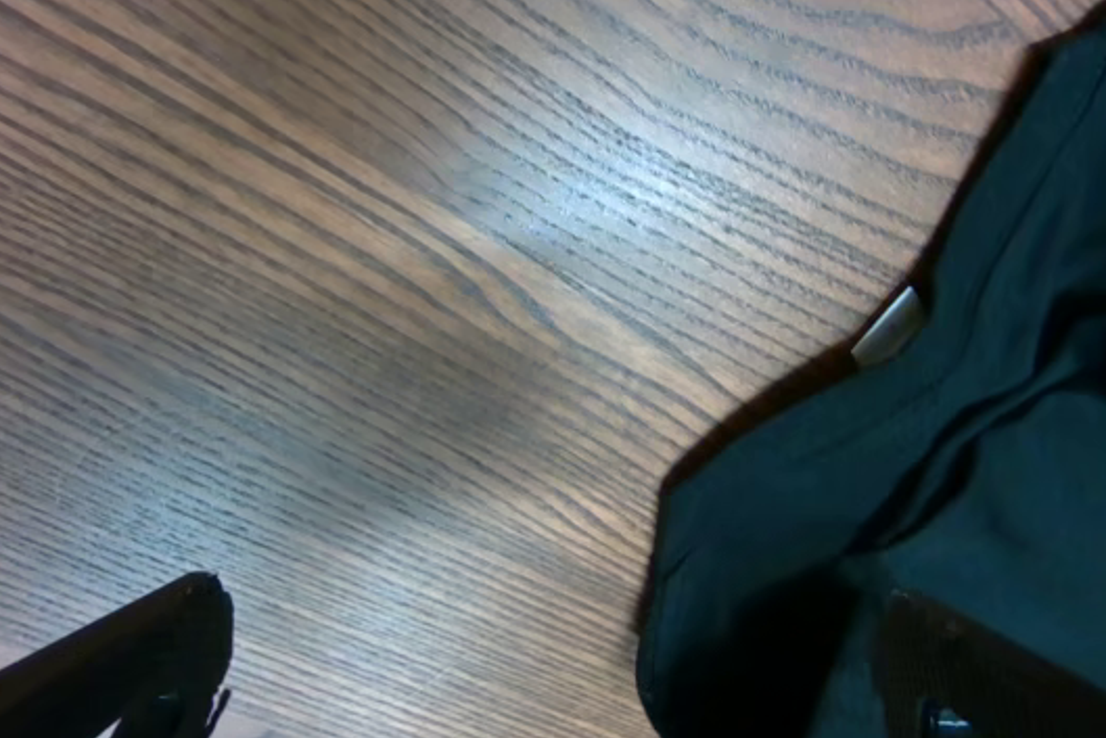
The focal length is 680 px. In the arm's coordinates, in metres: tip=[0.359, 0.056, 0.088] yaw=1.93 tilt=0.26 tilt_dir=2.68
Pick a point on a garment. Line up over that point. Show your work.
Garment: pixel (994, 477)
Going straight down, the gripper lands at: (487, 399)
Offset right in the image ~ 0.167 m
Offset up in the image ~ -0.036 m
Image right, in the arm's axes = (cos(yaw), sin(yaw)) = (cos(1.93), sin(1.93)) = (-0.352, 0.936)
Image up, in the arm's axes = (-sin(yaw), cos(yaw)) = (-0.936, -0.352)
Move = offset right * image right + offset up * image up = 0.167 * (-0.352, 0.936) + (-0.036) * (-0.936, -0.352) = (-0.025, 0.169) m
Goal = tip + move = (0.359, 0.056) + (-0.025, 0.169) = (0.334, 0.225) m
Distance to move = sqrt((-0.025)**2 + 0.169**2) = 0.171 m
Lined up to begin with (within 0.02 m)? 0.171 >= 0.02, so no
